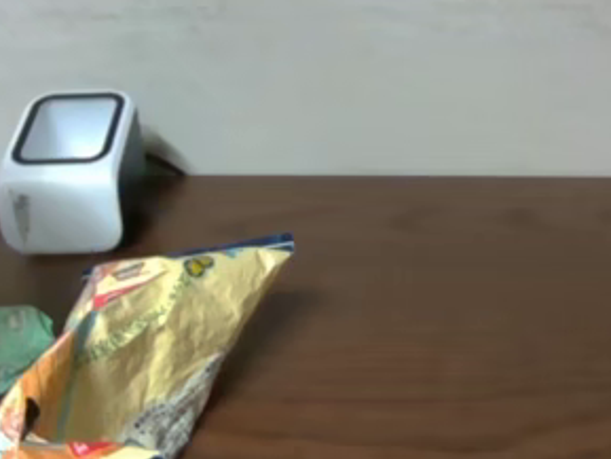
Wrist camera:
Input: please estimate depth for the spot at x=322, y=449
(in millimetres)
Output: Approximately 322 millimetres.
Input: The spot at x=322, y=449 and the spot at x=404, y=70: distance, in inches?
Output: Approximately 13.9 inches.
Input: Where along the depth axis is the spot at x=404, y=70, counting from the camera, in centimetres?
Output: Approximately 57.4 centimetres.
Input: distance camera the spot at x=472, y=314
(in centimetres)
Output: Approximately 41.2 centimetres.
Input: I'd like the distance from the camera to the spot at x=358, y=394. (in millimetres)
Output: Approximately 355 millimetres.
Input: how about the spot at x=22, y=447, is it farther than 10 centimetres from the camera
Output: Yes.
